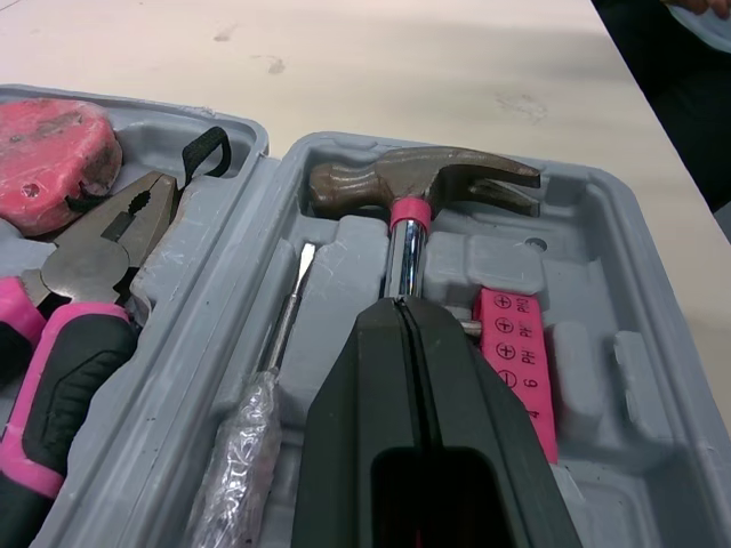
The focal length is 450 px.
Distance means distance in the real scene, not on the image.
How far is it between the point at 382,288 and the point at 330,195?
42mm

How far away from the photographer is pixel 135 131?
166 millimetres

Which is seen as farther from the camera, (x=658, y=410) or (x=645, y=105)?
(x=645, y=105)

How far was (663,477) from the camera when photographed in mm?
94

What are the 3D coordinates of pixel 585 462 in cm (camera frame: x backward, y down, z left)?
(-10.0, 4.3, -5.1)

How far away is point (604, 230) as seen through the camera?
0.141 m

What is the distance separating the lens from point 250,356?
3.98 inches

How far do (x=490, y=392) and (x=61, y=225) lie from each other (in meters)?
0.140

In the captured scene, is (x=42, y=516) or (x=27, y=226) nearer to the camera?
(x=42, y=516)

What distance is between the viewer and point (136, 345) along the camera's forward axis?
0.351ft

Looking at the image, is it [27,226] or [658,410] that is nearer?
[658,410]

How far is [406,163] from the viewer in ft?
0.487

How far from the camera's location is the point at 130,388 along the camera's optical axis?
9.4 cm

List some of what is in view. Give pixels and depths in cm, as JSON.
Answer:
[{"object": "hammer", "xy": [423, 184], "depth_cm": 14.2}, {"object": "screwdriver", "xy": [287, 307], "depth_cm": 11.6}]

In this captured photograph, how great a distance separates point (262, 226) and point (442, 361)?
0.075 metres

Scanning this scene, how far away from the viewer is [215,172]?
15.4cm

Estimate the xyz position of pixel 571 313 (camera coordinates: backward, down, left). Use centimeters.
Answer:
(-12.1, 1.1, -5.7)

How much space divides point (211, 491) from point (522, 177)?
124 mm
